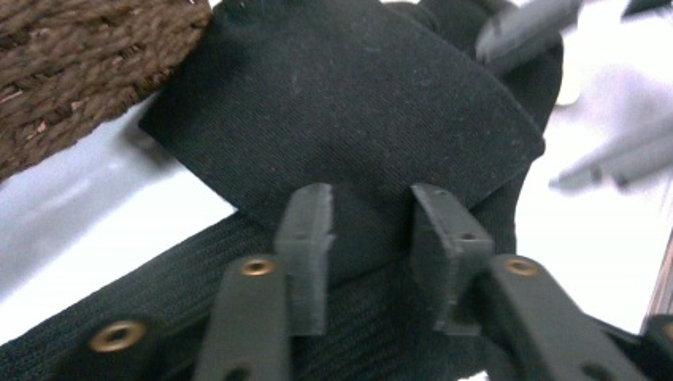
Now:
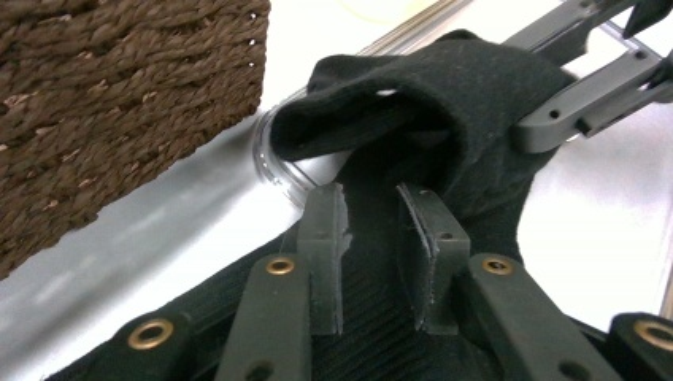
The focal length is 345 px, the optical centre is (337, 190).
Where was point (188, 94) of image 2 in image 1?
[101, 35]
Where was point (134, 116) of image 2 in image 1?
[18, 61]
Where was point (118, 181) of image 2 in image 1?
[15, 147]
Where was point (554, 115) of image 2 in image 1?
moved
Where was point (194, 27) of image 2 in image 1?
out of view
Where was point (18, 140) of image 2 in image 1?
out of view
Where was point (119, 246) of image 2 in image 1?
[28, 228]
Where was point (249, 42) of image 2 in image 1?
out of view
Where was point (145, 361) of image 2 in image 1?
on the gripper
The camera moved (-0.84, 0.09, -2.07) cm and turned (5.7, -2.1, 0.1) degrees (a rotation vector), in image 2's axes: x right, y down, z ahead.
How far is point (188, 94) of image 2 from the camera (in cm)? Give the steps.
Match in image 1: (101, 35)
Lens distortion: small
With the camera's turn undone = (101, 35) rotated by (-5.7, 2.1, -0.1) degrees = (127, 78)
Disparity in x = 127 - 188 = -61 px
Pixels from centre = 127 - 337 = -210 px
Depth = (focal length * move right - pixels from centre * move ahead) / disparity = (345 * (-0.84) - (-210) * (-2.07)) / (-61) = (-289.8 - 434.7) / (-61) = -724.5 / (-61) = 11.9 cm
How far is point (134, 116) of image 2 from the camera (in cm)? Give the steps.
Match in image 1: (18, 61)
Lens distortion: small
With the camera's turn undone = (18, 61) rotated by (-5.7, 2.1, -0.1) degrees = (50, 103)
Disparity in x = 50 - 134 = -84 px
Pixels from centre = 50 - 337 = -287 px
Depth = (focal length * move right - pixels from centre * move ahead) / disparity = (345 * (-0.84) - (-287) * (-2.07)) / (-84) = (-289.8 - 594.09) / (-84) = -883.89 / (-84) = 10.5 cm
